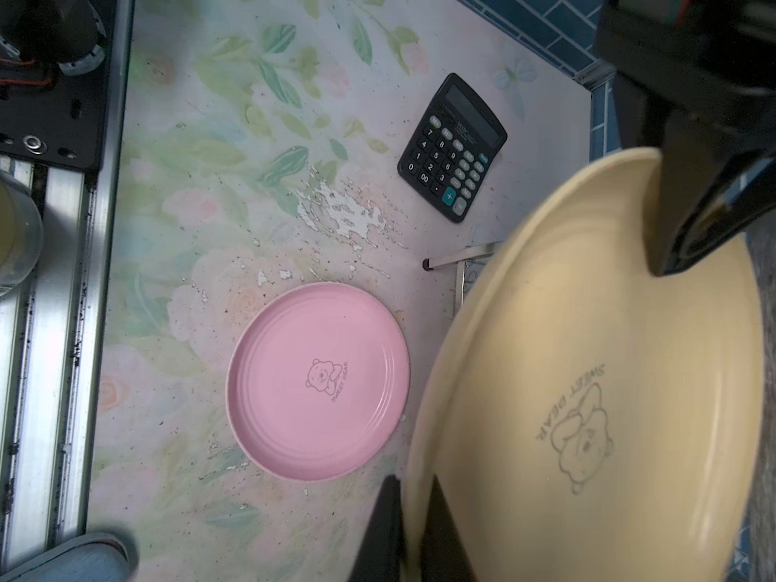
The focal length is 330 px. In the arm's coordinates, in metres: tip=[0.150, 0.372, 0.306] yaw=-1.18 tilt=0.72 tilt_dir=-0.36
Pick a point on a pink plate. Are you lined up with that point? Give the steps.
Pink plate: pixel (318, 377)
Spot straight below the gripper: (260, 366)
Error right in the image ≈ 0.059 m
Error up in the image ≈ -0.016 m
Image right, in the arm's axes = (cos(yaw), sin(yaw)) = (cos(-1.18), sin(-1.18)) = (0.381, -0.925)
Image up, in the arm's axes = (-sin(yaw), cos(yaw)) = (0.925, 0.381)
Move = error right × image right + error up × image up = 0.059 × (0.381, -0.925) + (-0.016) × (0.925, 0.381) = (0.008, -0.061) m
New position = tip + move = (0.150, 0.372) + (0.008, -0.061) = (0.158, 0.311) m
Distance to move = √(0.008² + (-0.061)²) = 0.062 m
Lined up (within 0.02 m)? 0.062 ≥ 0.02, so no
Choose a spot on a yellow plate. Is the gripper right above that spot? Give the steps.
Yellow plate: pixel (587, 431)
Spot straight below the gripper: (260, 366)
Error right in the image ≈ 0.085 m
Error up in the image ≈ 0.003 m
Image right, in the arm's axes = (cos(yaw), sin(yaw)) = (cos(-1.18), sin(-1.18)) = (0.381, -0.925)
Image up, in the arm's axes = (-sin(yaw), cos(yaw)) = (0.925, 0.381)
Move = error right × image right + error up × image up = 0.085 × (0.381, -0.925) + 0.003 × (0.925, 0.381) = (0.035, -0.077) m
New position = tip + move = (0.150, 0.372) + (0.035, -0.077) = (0.185, 0.295) m
Distance to move = √(0.035² + (-0.077)²) = 0.085 m
Lined up (within 0.02 m)? 0.085 ≥ 0.02, so no
